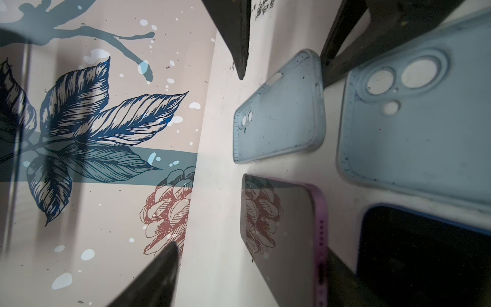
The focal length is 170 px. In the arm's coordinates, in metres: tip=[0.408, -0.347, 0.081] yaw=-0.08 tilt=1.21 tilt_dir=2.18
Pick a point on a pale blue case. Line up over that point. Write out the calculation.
Pale blue case: at (285, 127)
Going straight down, the gripper lands at: (323, 238)
Gap right in the picture ≈ -0.021 m
Gap up in the picture ≈ 0.093 m
Picture right, in the arm's axes = (cos(yaw), sin(yaw)) = (cos(-0.08), sin(-0.08)) = (0.997, -0.080)
Picture up, in the arm's axes = (-sin(yaw), cos(yaw)) = (0.080, 0.997)
Move = gap right × picture right + gap up × picture up = -0.021 × (0.997, -0.080) + 0.093 × (0.080, 0.997) = (-0.013, 0.094) m
Target = tip + move = (0.408, -0.347) + (-0.013, 0.094) = (0.395, -0.253) m
Length of the move = √((-0.013)² + 0.094²) = 0.095 m
Lined up already (within 0.02 m)? 0.095 ≥ 0.02, so no
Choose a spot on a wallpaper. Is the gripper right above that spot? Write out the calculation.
Wallpaper: at (106, 65)
Going straight down, the gripper lands at: (323, 238)
Gap right in the picture ≈ -0.297 m
Gap up in the picture ≈ 0.292 m
Picture right, in the arm's axes = (cos(yaw), sin(yaw)) = (cos(-0.08), sin(-0.08)) = (0.997, -0.080)
Picture up, in the arm's axes = (-sin(yaw), cos(yaw)) = (0.080, 0.997)
Move = gap right × picture right + gap up × picture up = -0.297 × (0.997, -0.080) + 0.292 × (0.080, 0.997) = (-0.273, 0.315) m
Target = tip + move = (0.408, -0.347) + (-0.273, 0.315) = (0.135, -0.032) m
Length of the move = √((-0.273)² + 0.315²) = 0.417 m
Lined up (within 0.02 m)? 0.417 ≥ 0.02, so no
